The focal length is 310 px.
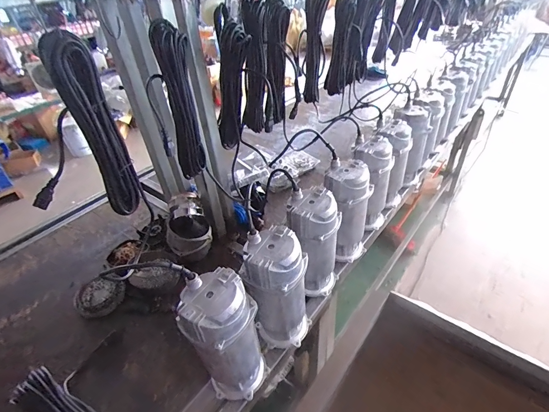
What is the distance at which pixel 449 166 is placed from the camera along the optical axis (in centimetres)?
244.8

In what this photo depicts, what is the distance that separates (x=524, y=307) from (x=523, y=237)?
72.5cm

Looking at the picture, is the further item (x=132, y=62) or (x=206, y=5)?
(x=132, y=62)

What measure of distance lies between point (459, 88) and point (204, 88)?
1.19 meters

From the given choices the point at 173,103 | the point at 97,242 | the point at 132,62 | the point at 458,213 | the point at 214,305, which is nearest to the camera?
the point at 214,305

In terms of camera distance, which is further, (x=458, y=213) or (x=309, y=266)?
(x=458, y=213)

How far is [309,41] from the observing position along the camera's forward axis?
3.541 feet

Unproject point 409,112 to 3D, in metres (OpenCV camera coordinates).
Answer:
(0.492, -0.343, 1.145)

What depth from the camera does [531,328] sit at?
159.8 cm

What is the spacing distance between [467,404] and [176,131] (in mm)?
1058

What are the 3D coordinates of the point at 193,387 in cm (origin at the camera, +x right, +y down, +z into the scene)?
(-18.9, 42.2, 72.8)

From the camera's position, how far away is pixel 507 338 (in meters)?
1.56

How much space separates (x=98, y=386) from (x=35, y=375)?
15.0 centimetres

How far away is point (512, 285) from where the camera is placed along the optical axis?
1820mm

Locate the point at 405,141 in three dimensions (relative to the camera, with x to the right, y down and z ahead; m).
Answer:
(0.430, -0.212, 1.025)

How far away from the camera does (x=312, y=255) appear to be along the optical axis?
2.428 feet

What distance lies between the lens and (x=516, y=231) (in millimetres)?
2257

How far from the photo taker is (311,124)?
74.65 inches

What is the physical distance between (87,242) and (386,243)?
174.5 cm

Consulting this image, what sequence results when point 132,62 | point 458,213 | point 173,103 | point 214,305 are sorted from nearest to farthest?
point 214,305
point 173,103
point 132,62
point 458,213

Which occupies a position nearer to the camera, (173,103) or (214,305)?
(214,305)

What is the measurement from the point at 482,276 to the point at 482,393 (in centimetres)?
125.0

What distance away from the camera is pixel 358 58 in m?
1.34
